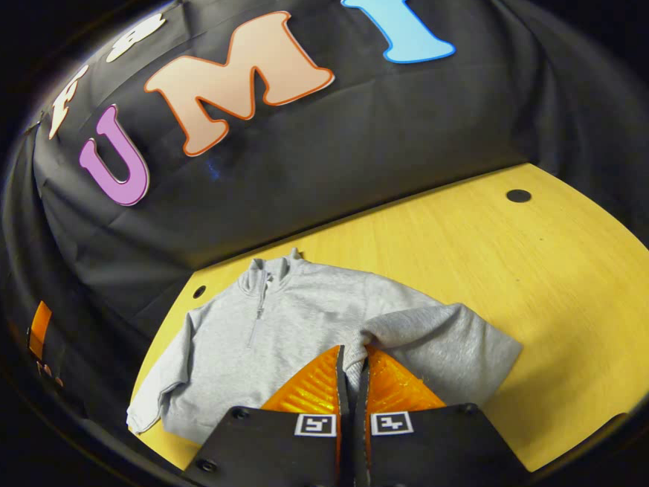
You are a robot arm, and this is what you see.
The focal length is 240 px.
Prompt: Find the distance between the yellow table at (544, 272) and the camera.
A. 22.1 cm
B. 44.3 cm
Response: A.

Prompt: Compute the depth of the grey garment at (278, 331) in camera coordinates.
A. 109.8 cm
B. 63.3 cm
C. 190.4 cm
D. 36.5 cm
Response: D.

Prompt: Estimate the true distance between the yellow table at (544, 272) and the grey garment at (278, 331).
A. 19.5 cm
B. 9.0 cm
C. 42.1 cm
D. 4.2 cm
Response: C.

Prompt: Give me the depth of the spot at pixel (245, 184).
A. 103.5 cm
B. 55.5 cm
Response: B.

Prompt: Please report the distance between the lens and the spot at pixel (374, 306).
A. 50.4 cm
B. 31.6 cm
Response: B.

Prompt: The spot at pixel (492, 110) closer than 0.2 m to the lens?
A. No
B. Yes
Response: A.

